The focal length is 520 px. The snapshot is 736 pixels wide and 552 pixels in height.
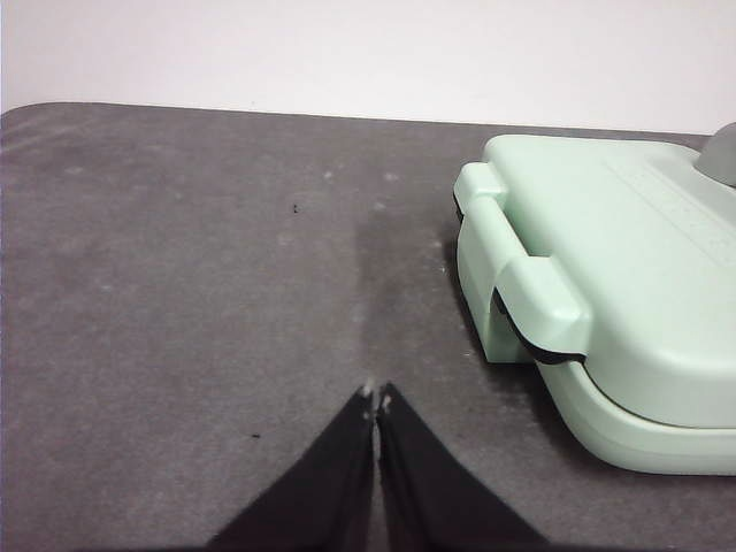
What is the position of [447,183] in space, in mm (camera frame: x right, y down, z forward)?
(71, -93, 522)

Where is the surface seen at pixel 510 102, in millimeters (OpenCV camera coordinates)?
(180, -234, 706)

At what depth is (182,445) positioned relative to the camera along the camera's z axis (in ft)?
0.801

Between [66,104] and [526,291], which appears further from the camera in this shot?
[66,104]

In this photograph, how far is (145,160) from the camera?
0.520m

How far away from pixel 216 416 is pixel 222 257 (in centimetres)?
15.2

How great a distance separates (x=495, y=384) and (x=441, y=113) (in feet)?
1.645

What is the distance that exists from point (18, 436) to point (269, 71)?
0.536 metres

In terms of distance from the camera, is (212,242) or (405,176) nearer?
(212,242)

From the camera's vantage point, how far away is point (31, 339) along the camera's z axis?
0.969ft

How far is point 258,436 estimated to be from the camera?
25.1cm

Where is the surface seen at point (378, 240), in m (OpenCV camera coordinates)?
(0.002, -0.029, 0.418)

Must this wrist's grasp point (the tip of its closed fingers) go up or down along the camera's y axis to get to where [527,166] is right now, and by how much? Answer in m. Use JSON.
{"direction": "up", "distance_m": 0.101}

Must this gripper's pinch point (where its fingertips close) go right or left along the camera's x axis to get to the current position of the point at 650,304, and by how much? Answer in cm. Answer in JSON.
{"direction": "right", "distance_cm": 11.1}

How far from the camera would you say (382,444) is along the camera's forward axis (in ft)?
0.354

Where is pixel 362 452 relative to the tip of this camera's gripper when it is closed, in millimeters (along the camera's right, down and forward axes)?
(-3, 2, -29)

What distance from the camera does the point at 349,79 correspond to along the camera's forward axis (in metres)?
0.674

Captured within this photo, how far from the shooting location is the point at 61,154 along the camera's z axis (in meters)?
0.518

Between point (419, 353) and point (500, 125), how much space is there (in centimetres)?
48.0

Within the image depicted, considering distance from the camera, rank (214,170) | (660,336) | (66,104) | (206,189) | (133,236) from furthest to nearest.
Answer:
(66,104)
(214,170)
(206,189)
(133,236)
(660,336)

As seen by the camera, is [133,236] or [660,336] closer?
[660,336]

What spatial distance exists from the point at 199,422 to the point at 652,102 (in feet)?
2.376

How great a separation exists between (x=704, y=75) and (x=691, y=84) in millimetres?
18

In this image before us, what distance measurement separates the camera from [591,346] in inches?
8.58

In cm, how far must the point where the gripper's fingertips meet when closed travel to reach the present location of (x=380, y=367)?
17.5

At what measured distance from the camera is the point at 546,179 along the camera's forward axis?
0.318 m

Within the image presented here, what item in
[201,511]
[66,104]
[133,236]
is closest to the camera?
[201,511]
